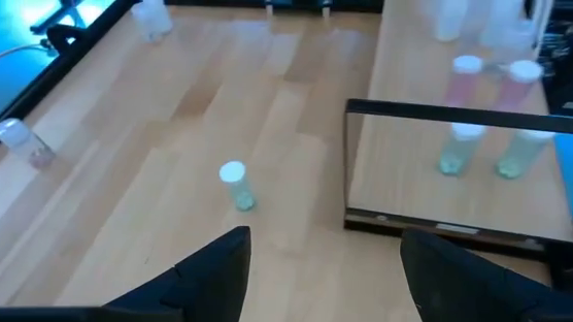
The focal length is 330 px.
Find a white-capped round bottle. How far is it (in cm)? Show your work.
Pixel: (529, 142)
Endpoints: (510, 141), (534, 159)
Size in pixels = √((534 − 510)² + (159 − 141)²) = 30 px
True size ≈ 2.8 cm
Distance = focal length × true size ÷ size in pixels = 330 × 2.8 ÷ 30 = 30.8 cm
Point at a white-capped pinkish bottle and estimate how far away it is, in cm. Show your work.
Pixel: (524, 73)
Endpoints: (503, 80), (528, 92)
Size in pixels = √((528 − 503)² + (92 − 80)²) = 28 px
True size ≈ 2.6 cm
Distance = focal length × true size ÷ size in pixels = 330 × 2.6 ÷ 28 = 30.6 cm
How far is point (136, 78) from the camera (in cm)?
55.5
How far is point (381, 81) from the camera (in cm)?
42.6
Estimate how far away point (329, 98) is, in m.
0.483
